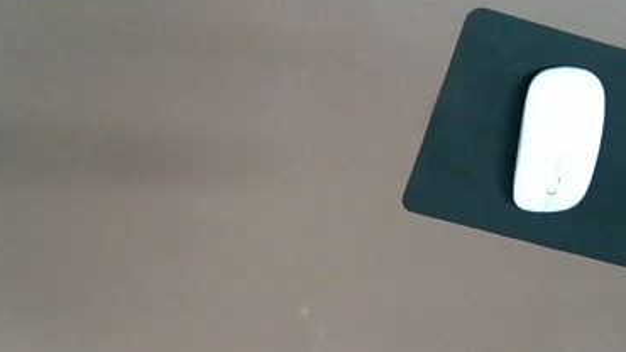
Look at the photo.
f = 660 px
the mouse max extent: 11.0 centimeters.
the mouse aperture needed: 5.9 centimeters.
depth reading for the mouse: 47.1 centimeters.
